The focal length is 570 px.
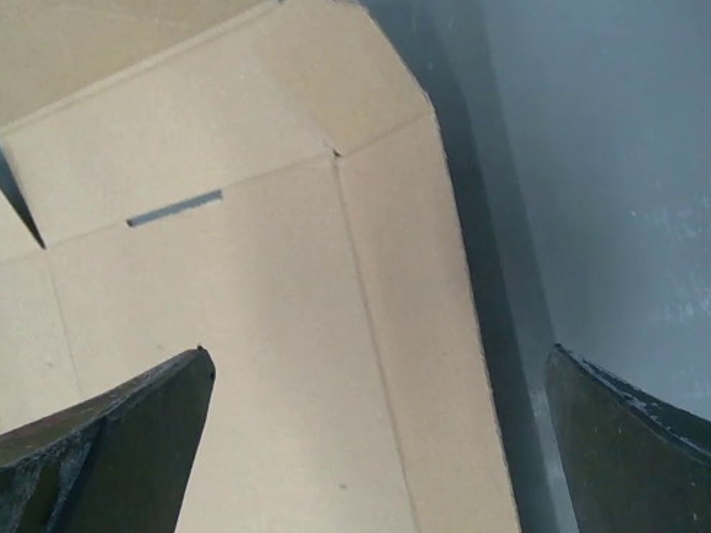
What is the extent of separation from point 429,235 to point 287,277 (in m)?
0.069

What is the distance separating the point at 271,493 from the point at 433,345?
11.1cm

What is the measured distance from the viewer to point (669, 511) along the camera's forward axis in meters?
0.082

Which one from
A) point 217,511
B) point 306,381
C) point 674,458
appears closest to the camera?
point 674,458

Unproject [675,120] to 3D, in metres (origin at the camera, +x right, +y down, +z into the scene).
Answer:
(0.111, -0.050, 0.190)

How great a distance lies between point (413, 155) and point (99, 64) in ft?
0.498

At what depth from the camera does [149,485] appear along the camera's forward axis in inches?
4.44

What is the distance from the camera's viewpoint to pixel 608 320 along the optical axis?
203mm

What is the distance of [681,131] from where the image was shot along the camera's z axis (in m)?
0.189

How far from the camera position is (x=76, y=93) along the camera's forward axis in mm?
285

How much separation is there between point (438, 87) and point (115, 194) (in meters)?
0.173

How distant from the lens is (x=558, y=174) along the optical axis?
8.15 inches

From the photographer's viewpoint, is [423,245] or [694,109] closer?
[694,109]

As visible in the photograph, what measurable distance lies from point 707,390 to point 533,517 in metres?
0.083

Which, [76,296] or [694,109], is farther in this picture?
[76,296]

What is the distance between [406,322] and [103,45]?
0.177 meters

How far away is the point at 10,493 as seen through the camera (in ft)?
0.236

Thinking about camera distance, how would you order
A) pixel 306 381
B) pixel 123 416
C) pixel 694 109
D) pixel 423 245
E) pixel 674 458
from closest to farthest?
pixel 674 458 → pixel 123 416 → pixel 694 109 → pixel 423 245 → pixel 306 381

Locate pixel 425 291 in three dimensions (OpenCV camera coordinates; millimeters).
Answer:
(29, 10, 232)

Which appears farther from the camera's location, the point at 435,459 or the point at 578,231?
the point at 435,459

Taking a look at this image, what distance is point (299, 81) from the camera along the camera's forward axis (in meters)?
0.242

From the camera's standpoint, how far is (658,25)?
190mm

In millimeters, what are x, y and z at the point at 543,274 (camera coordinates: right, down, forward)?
(72, 3, 212)
